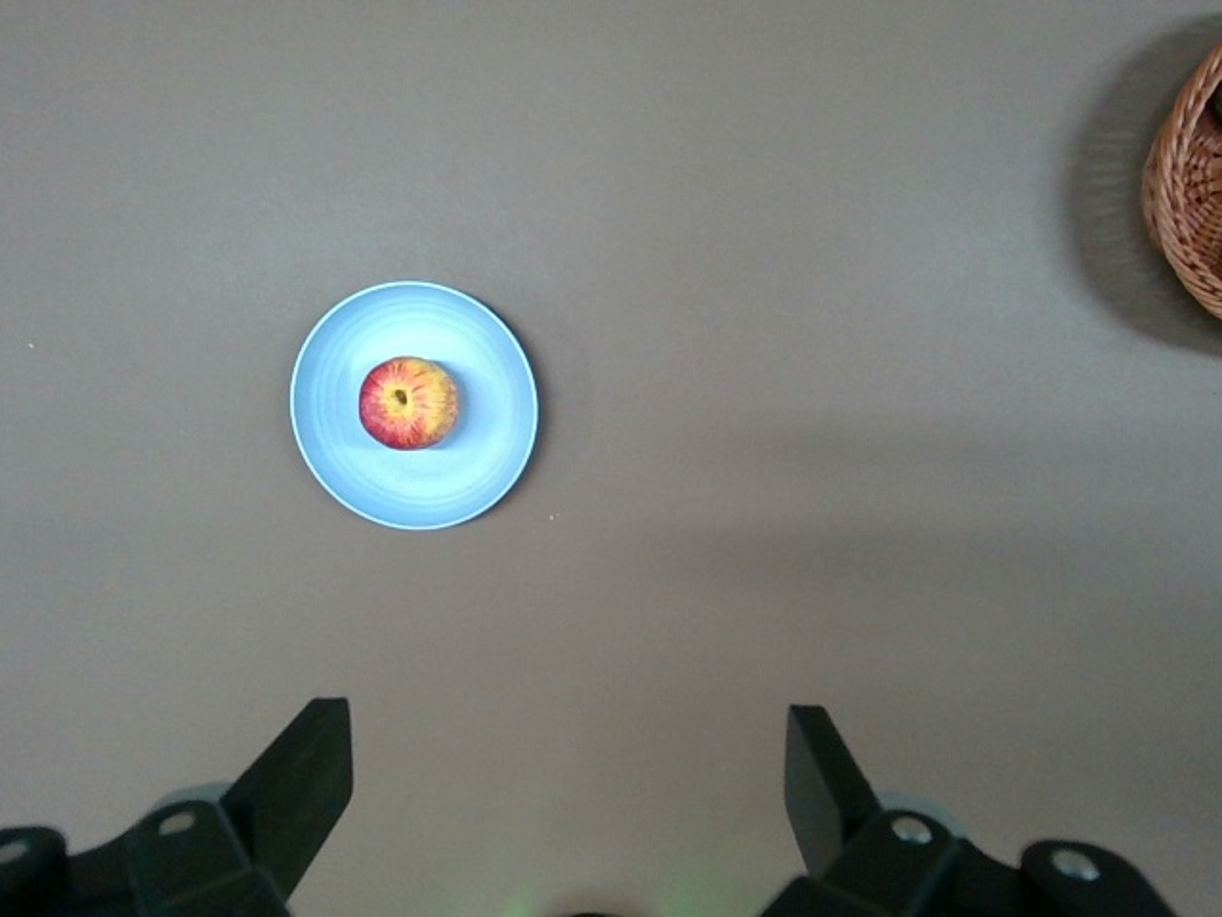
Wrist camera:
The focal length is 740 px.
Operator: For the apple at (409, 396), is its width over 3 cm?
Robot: Yes.
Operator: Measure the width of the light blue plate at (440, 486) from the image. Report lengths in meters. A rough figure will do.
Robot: 0.20 m.
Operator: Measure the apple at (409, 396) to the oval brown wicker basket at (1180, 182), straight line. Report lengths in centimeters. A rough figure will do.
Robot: 58 cm.
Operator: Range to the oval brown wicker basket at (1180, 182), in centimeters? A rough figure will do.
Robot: 52 cm.
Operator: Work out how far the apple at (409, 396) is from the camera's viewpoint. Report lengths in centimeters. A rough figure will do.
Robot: 55 cm.
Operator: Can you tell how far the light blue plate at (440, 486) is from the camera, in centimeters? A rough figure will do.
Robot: 62 cm.
